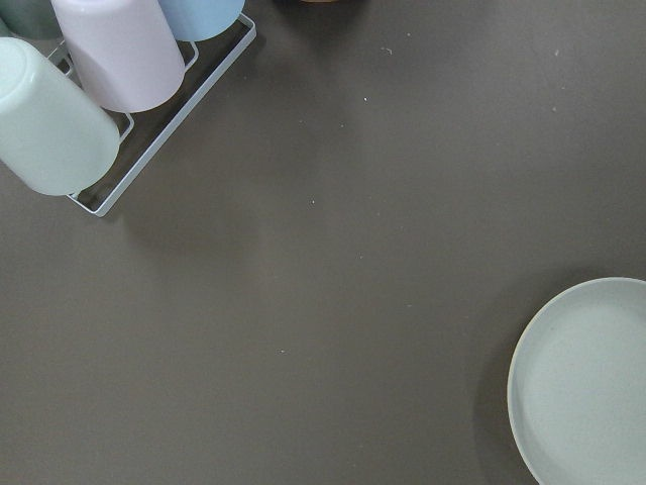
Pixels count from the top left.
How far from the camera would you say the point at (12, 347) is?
39.6 cm.

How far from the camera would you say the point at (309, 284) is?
41.4 cm.

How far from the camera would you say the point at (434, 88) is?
44.8 cm.

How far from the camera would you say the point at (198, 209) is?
42.1 cm.

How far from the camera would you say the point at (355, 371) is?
40.4 cm.

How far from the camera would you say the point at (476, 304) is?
41.7 cm.

